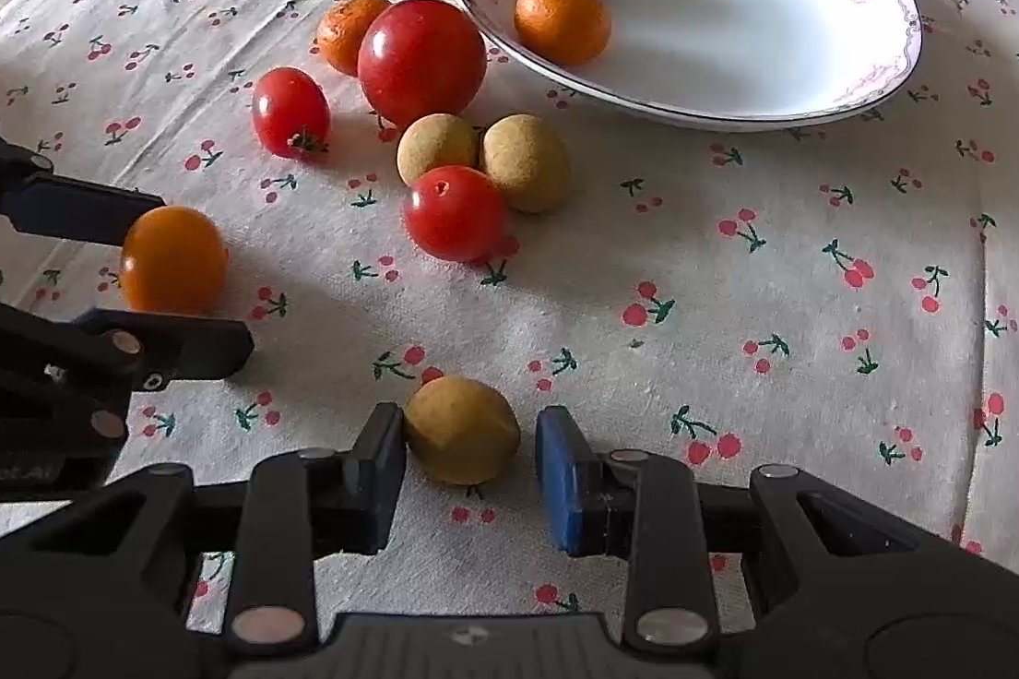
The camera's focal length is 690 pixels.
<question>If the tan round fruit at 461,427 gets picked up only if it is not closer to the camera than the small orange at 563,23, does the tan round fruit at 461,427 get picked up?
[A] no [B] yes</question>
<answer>[A] no</answer>
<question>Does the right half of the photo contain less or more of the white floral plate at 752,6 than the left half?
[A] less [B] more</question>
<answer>[B] more</answer>
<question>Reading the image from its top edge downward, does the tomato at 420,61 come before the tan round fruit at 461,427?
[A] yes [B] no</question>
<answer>[A] yes</answer>
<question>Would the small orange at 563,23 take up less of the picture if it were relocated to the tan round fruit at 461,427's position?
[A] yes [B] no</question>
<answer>[B] no</answer>
